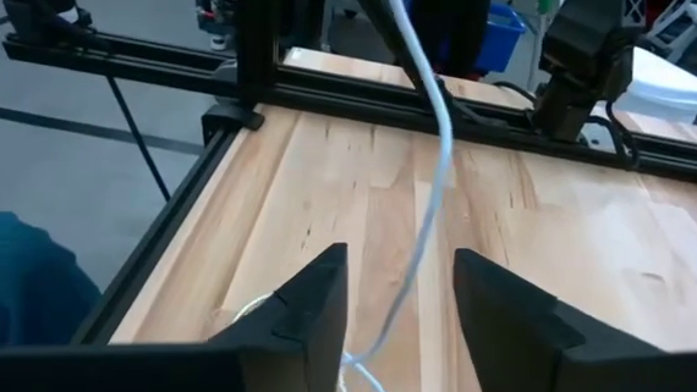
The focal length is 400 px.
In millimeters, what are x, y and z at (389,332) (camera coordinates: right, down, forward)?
(27, 90, 258)

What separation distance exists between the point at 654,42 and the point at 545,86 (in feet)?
9.917

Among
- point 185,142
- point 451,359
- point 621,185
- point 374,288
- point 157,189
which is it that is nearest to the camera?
point 451,359

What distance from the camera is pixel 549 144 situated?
1.485 feet

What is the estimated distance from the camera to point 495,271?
87 mm

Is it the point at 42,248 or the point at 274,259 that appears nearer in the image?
the point at 274,259

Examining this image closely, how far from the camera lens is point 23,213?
4.058ft

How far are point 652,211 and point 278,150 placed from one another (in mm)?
396

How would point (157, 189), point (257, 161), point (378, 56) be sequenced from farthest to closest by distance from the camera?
1. point (378, 56)
2. point (157, 189)
3. point (257, 161)

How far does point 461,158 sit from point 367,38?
96.70 inches

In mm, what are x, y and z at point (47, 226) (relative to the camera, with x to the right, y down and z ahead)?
(-898, 91, 1212)

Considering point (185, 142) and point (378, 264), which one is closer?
point (378, 264)

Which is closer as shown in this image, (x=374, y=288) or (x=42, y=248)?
(x=374, y=288)

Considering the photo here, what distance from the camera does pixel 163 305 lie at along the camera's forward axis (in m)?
0.253

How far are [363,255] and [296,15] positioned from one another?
2.166 meters

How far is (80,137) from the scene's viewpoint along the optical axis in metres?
1.541

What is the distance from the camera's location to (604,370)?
0.048 m

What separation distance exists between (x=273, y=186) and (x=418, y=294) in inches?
6.23

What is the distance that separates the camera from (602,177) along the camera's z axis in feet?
1.444

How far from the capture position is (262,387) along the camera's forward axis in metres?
0.040

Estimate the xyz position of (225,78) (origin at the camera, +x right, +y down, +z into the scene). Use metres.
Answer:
(-0.135, -0.130, 0.443)

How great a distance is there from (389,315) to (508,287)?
19.1 centimetres

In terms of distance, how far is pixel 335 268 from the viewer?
0.291 ft
